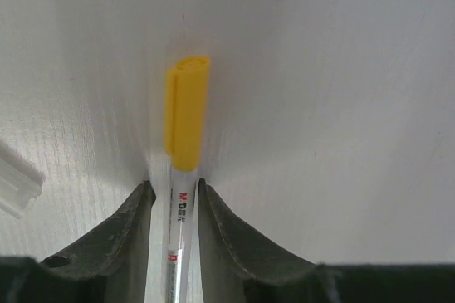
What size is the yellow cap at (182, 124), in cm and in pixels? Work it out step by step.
Real size ~ 4.3 cm
Endpoints: (177, 169), (190, 57)
Size in pixels = sqrt((190 - 177)**2 + (169 - 57)**2) = 113 px
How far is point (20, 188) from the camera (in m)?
0.14
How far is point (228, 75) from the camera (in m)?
0.13
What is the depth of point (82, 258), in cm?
7.4
